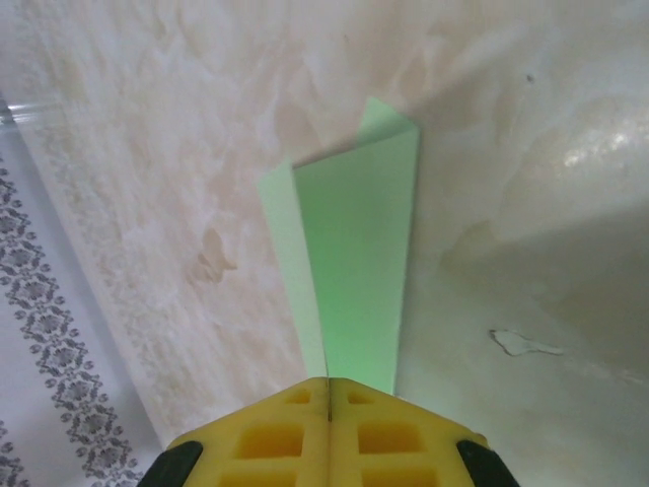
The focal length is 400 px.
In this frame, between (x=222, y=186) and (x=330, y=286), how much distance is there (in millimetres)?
73

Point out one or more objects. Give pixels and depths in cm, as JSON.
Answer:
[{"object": "folded green paper", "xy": [360, 254], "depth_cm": 12.7}]

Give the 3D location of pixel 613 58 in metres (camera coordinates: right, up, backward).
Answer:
(0.047, 0.031, -0.065)

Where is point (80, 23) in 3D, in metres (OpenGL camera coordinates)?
(-0.154, 0.141, -0.249)

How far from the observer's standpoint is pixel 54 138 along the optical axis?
440 mm

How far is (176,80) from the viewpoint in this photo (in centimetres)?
18.0

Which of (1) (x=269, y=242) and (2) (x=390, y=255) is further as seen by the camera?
(1) (x=269, y=242)

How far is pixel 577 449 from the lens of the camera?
0.306 feet

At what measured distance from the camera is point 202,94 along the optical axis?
0.167m

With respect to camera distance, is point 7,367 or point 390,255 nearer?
point 390,255

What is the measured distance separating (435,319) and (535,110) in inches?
2.37

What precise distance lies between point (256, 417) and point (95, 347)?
0.710 metres

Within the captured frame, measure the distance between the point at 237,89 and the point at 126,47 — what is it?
107 millimetres

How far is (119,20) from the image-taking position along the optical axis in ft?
0.669

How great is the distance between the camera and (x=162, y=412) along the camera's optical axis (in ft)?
1.697

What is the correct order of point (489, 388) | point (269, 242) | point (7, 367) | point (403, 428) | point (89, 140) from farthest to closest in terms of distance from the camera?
1. point (7, 367)
2. point (89, 140)
3. point (269, 242)
4. point (489, 388)
5. point (403, 428)

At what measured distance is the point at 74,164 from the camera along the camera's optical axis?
0.406m

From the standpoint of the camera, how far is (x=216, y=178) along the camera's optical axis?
0.182 metres
